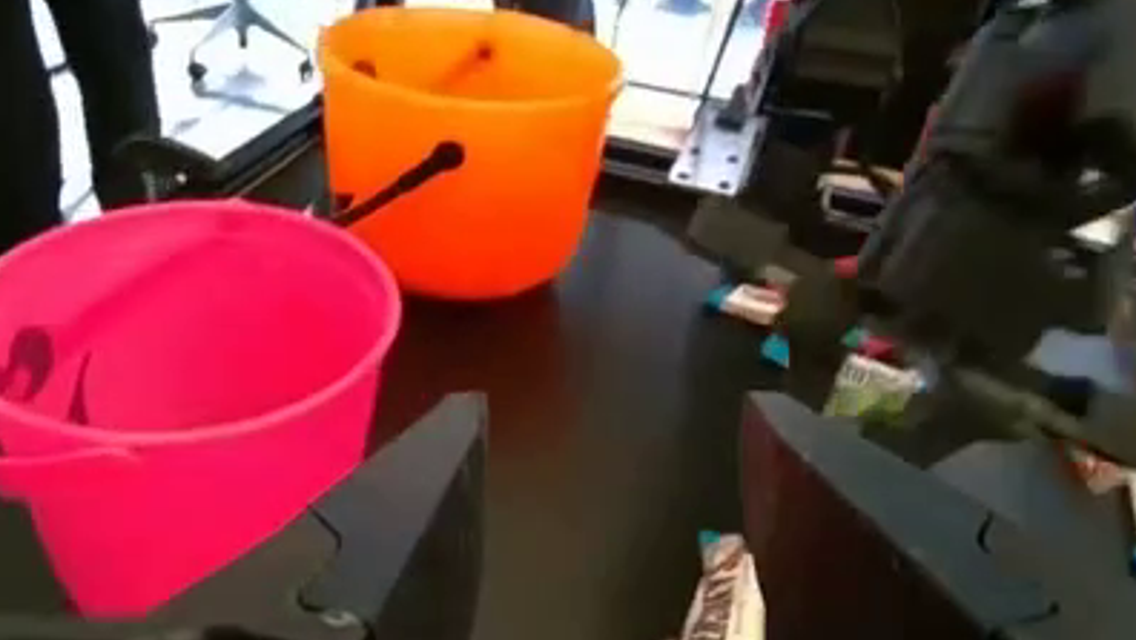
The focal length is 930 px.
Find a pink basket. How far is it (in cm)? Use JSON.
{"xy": [167, 340], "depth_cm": 39.1}
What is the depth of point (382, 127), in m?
0.47
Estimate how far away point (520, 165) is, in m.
0.47
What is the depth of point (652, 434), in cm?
46.1
